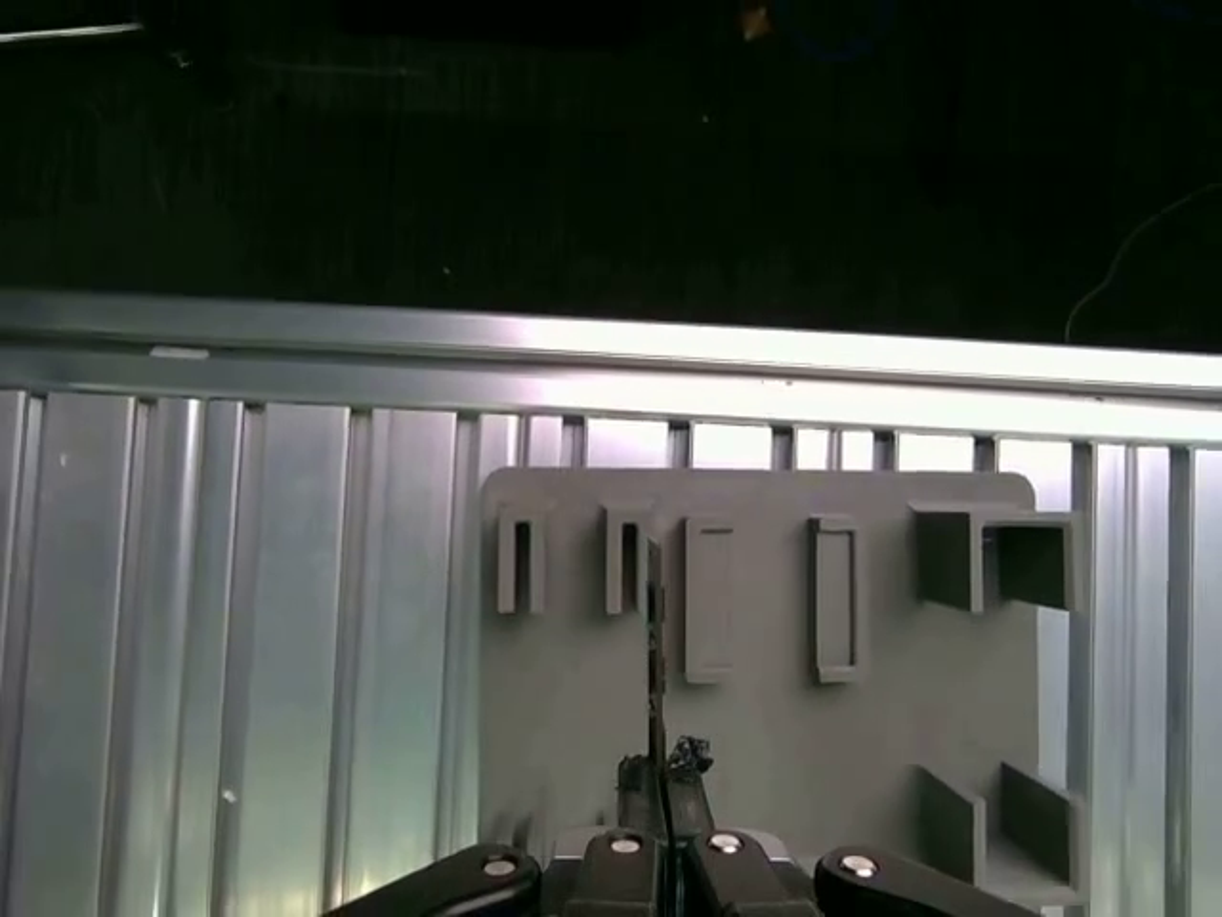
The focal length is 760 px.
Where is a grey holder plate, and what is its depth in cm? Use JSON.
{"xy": [850, 621], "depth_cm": 26.8}
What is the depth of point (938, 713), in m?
0.278
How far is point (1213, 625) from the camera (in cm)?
29.2
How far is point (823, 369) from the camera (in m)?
0.289
